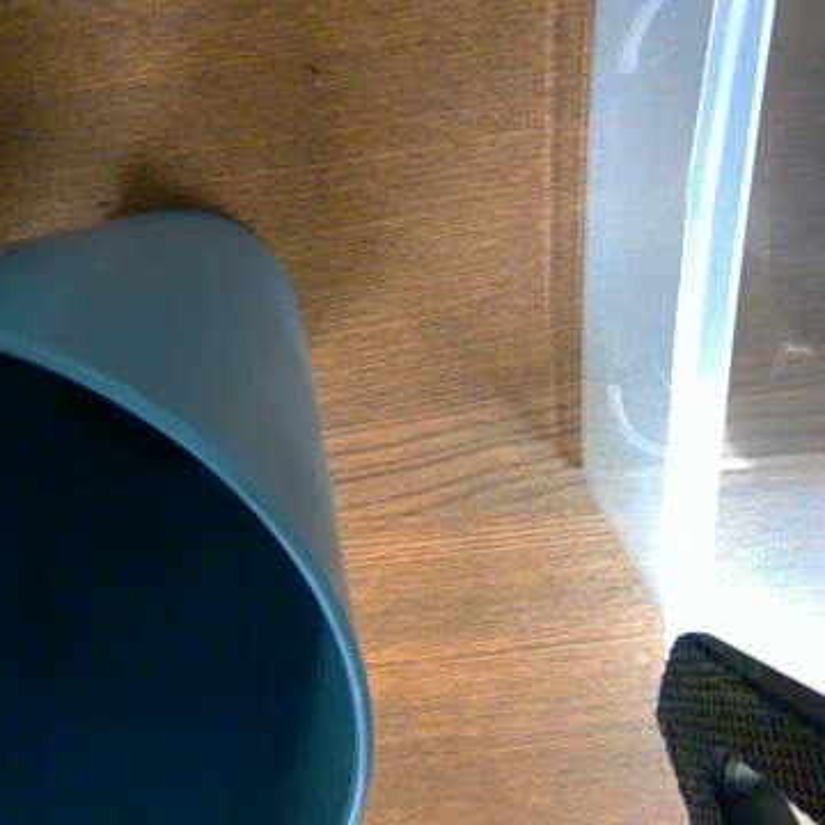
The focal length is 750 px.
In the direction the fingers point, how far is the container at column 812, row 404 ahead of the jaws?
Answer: 14.3 cm.
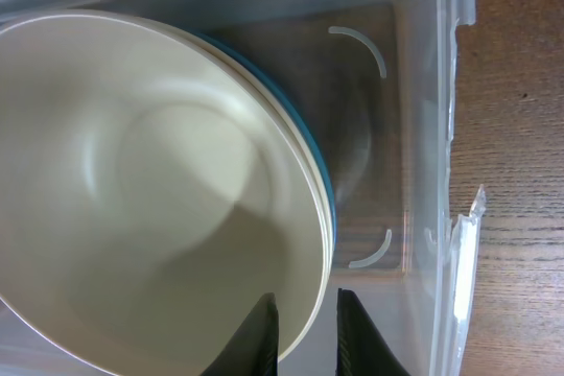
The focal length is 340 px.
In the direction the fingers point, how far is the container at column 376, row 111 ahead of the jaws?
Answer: 11.7 cm.
